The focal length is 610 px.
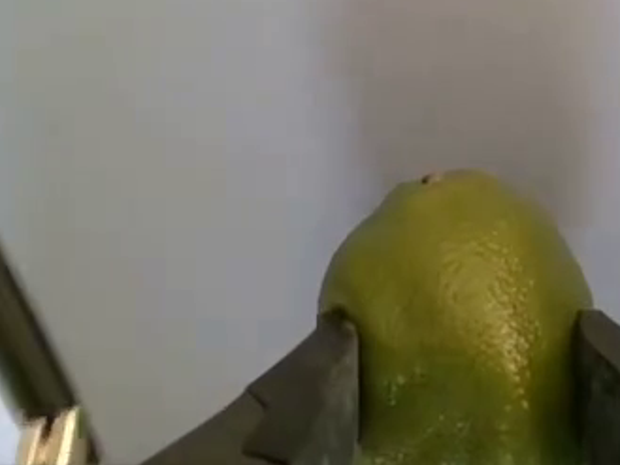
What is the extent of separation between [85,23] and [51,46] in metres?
0.012

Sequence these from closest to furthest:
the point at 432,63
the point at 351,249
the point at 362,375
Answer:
the point at 362,375
the point at 351,249
the point at 432,63

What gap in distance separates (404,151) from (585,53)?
4.4cm

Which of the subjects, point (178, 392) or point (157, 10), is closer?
point (157, 10)

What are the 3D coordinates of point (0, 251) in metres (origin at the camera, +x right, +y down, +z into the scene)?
(-0.086, 0.005, 0.189)

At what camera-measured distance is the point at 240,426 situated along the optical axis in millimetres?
67

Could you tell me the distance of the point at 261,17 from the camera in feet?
0.470

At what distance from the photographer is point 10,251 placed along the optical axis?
18.8 cm

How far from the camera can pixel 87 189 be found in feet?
0.569

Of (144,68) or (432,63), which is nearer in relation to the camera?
(432,63)

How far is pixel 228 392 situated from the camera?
0.570 feet

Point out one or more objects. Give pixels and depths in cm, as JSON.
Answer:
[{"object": "yellow-green fruit", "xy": [453, 358], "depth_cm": 9.1}]

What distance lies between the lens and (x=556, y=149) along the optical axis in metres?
0.126

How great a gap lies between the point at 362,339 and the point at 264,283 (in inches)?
2.66

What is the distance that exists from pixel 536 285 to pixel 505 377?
1.6 centimetres

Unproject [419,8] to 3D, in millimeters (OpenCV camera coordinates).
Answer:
(24, -48, 130)

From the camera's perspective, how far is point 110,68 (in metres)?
0.161

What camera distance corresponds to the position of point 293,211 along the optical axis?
0.153 metres
